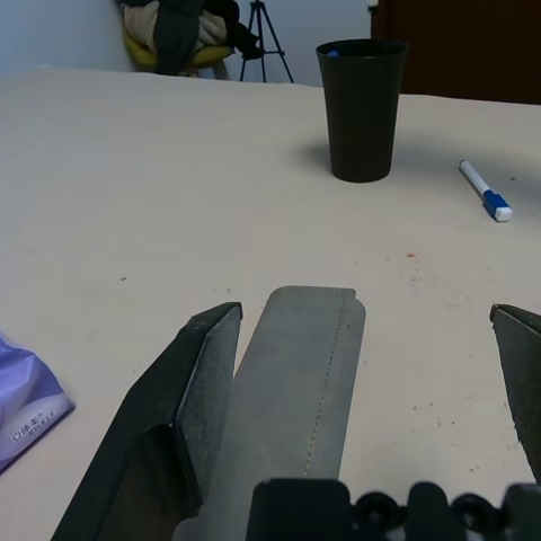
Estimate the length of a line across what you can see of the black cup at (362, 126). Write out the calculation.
Actual span: about 13.4 cm
Opposite edges: (362, 40), (362, 182)
Span in pixels = 182 - 40 = 142 px
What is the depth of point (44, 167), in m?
0.50
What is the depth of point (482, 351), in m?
0.25
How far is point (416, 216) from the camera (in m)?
0.37
